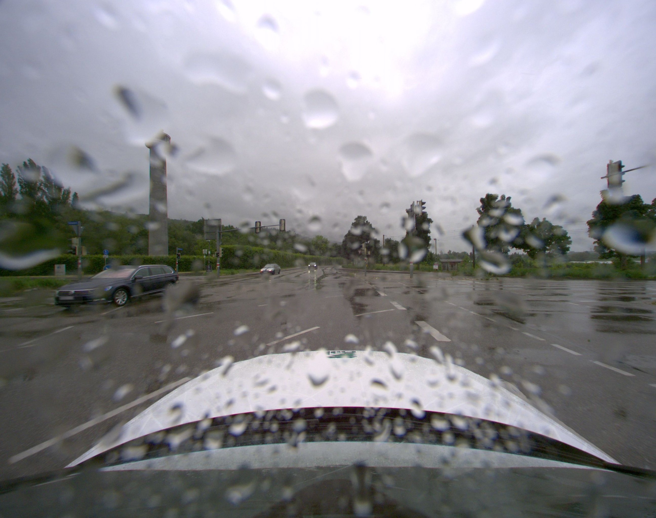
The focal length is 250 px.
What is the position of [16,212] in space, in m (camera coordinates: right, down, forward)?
(-99.49, -14.01, 77.21)

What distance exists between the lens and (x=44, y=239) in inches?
2843

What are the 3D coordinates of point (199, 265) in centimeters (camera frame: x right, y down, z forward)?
(-2335, 142, 4289)

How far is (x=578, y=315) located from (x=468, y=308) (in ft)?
8.35

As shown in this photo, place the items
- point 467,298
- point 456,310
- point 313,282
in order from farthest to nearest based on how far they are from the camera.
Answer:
point 313,282
point 467,298
point 456,310

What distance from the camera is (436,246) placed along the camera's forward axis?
109 feet

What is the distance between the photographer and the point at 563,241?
38574 millimetres

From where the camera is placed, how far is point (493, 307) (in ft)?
25.4

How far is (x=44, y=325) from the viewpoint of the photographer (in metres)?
6.18

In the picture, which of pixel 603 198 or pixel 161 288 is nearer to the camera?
pixel 161 288

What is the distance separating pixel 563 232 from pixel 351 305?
4672 cm

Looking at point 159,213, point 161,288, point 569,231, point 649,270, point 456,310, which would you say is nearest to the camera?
point 456,310

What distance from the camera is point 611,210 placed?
24812 mm

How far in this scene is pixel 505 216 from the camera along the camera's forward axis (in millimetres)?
27426

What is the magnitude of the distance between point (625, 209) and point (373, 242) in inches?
1160

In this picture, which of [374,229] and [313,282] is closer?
[313,282]

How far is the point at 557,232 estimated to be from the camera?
38763 millimetres

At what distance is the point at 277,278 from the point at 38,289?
15126 mm

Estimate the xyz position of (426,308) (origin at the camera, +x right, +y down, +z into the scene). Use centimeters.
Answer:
(294, 156, 766)

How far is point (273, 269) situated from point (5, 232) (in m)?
85.5

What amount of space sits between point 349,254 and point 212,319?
4767 centimetres

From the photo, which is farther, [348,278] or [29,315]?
[348,278]

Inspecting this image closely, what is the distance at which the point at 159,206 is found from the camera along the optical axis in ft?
244
